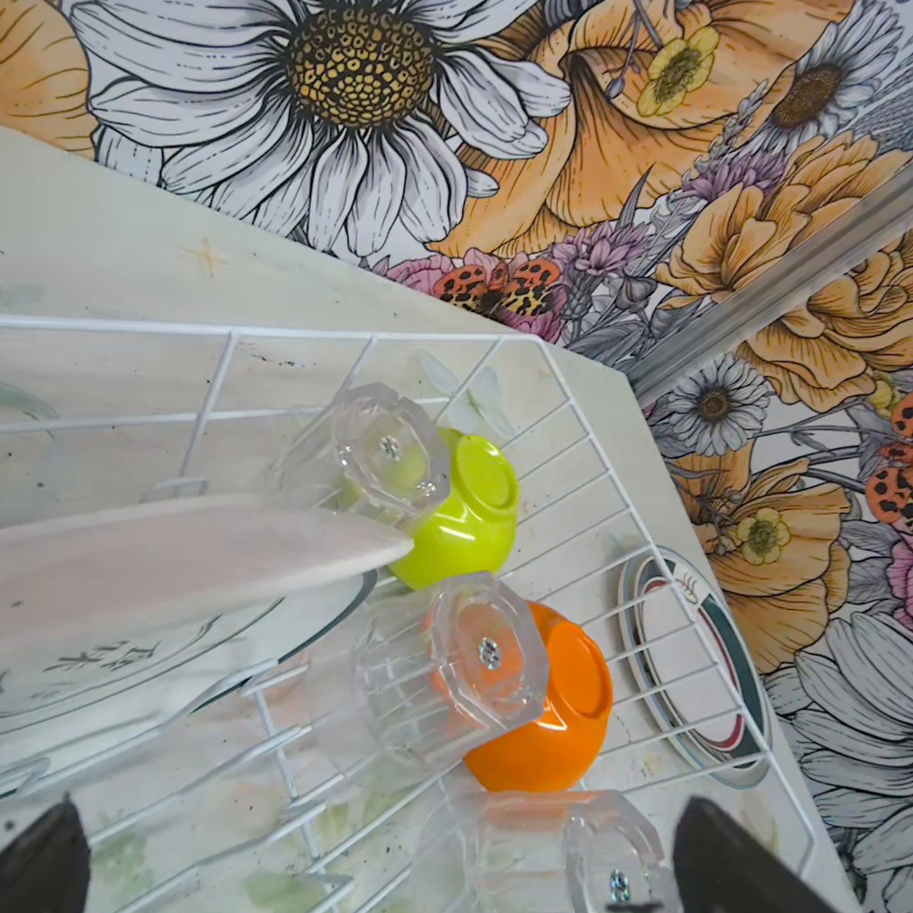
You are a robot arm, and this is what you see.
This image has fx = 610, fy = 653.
**Assess: does a 0.3 metres forward motion of the gripper take the fingertips past the orange bowl at (535,759)? Answer in JSON.**
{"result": true}

**Taking the dish rack at (241,849) as reference, does the orange bowl at (535,759) lie to the right or left of it in the picture? Answer in JSON.**
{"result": "right"}

**Does pushing the gripper 0.5 metres ahead make its fingertips overshoot the lime-green bowl at (463,542)? Answer in JSON.**
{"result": true}

**Will the fingertips go beyond the dish rack at (241,849) if the gripper is pushed forward 0.05 metres? Answer in JSON.**
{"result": false}

**In terms of horizontal position, does the gripper sit left of the lime-green bowl at (463,542)? Answer in JSON.**
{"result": true}

